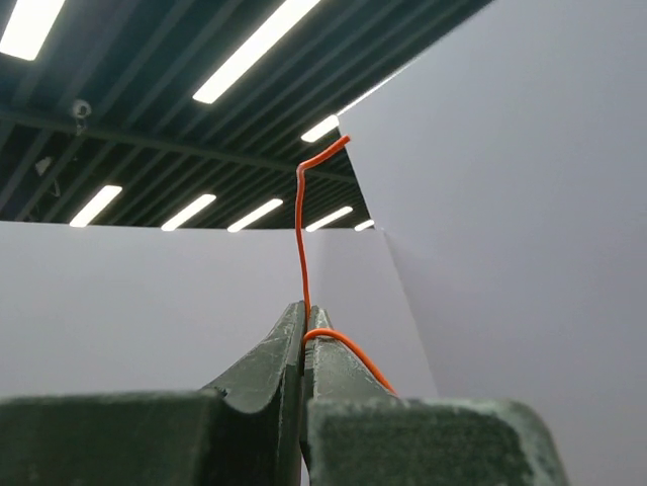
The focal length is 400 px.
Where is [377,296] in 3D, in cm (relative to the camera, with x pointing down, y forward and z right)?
(9.9, 78.8, 9.5)

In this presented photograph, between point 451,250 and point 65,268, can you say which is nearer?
point 65,268

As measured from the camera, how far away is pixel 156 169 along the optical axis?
3776 millimetres

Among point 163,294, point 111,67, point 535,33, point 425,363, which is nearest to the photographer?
point 163,294

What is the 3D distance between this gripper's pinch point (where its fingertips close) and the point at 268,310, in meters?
0.508

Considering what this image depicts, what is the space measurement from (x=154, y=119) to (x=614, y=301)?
3454mm

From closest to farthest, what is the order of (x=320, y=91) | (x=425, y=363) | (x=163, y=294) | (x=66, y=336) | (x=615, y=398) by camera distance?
(x=66, y=336) → (x=163, y=294) → (x=615, y=398) → (x=425, y=363) → (x=320, y=91)

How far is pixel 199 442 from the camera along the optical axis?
0.107ft

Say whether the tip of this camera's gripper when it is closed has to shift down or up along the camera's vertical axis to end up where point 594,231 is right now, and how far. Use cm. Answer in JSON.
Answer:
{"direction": "up", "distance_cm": 4.8}

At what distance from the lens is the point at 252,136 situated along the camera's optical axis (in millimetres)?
3655

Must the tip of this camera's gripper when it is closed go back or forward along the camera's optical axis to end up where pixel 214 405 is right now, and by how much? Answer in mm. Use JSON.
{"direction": "back", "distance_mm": 112}

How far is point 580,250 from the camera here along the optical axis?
0.623m

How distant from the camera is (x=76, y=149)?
3.222 m

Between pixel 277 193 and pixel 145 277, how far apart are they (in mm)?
3873

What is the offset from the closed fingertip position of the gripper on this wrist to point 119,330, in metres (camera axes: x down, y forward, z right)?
(0.083, 0.350, -0.260)

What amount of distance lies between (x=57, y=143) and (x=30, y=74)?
0.721 metres

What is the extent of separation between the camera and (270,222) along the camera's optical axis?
4.471 m

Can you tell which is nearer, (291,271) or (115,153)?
(291,271)

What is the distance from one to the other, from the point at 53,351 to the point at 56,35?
9.270ft

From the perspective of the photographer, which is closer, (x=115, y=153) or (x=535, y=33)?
(x=535, y=33)

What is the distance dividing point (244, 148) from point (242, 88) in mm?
657

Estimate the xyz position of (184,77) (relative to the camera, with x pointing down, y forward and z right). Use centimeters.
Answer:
(-127.0, 294.8, -109.7)

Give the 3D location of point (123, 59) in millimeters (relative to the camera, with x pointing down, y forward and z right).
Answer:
(-1297, 2708, -1433)

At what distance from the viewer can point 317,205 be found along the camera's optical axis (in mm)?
4299

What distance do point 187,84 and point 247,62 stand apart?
52.7 cm

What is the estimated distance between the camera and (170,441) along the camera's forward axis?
31 mm

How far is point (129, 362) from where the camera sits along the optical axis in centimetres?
49.0
